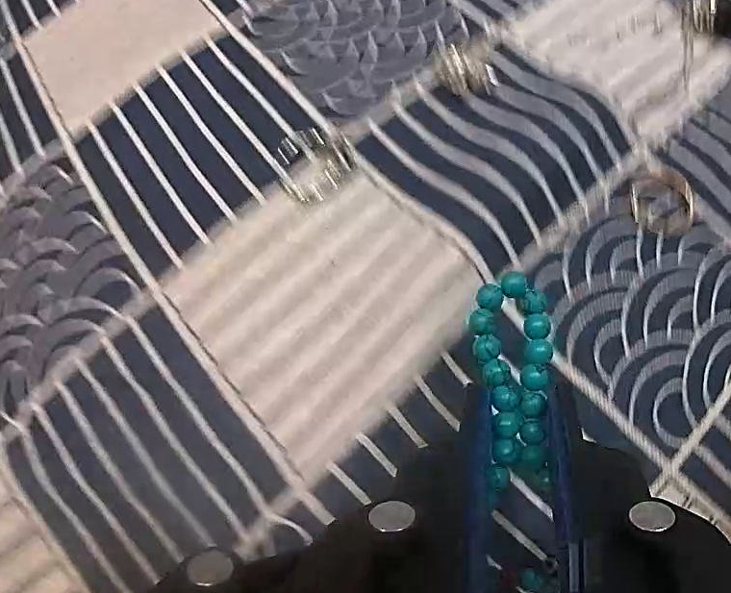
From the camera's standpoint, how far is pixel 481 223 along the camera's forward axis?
0.571ft

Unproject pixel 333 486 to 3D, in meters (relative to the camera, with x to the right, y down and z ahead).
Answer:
(-0.010, 0.050, 0.152)

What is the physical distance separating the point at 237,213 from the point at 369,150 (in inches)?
1.83

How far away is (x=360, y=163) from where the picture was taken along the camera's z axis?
0.601 feet

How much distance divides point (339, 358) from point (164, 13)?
157mm

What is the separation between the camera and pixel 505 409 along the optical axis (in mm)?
119

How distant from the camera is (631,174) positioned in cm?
17.7

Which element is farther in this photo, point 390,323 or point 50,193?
point 50,193

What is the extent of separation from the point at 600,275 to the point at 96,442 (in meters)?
0.16

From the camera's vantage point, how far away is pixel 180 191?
183 millimetres

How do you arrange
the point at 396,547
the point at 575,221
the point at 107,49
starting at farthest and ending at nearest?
the point at 107,49, the point at 575,221, the point at 396,547

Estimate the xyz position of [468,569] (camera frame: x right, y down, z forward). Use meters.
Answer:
(0.012, 0.035, 0.070)

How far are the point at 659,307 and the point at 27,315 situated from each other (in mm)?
200

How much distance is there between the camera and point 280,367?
163 mm

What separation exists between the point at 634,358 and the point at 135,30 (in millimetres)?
219

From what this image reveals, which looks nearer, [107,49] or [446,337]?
[446,337]

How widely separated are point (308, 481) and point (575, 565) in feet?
0.31

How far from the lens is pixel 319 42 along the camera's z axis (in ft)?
0.66

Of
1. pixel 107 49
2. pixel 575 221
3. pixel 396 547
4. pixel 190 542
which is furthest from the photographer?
pixel 107 49

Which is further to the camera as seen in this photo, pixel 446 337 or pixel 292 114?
pixel 292 114

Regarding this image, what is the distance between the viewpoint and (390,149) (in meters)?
0.18

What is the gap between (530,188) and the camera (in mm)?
177

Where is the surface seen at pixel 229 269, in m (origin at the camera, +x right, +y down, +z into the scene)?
(-0.041, -0.007, 0.173)
